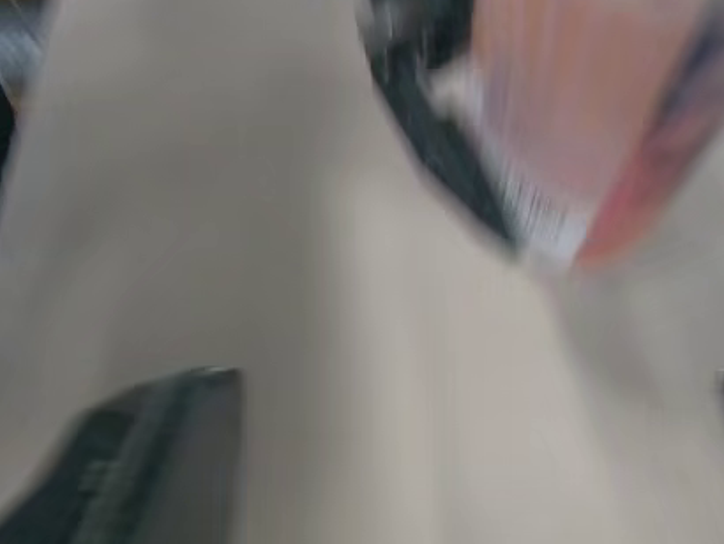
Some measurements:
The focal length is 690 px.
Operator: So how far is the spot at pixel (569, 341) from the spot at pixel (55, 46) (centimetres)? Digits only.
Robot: 34.1
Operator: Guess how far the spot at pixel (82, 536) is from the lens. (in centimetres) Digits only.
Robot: 6.0
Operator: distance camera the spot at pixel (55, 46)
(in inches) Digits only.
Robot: 16.6
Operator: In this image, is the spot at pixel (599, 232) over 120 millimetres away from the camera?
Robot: yep
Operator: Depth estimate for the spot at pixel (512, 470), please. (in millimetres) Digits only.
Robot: 216
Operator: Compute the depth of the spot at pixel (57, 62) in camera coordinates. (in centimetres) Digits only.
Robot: 41.0
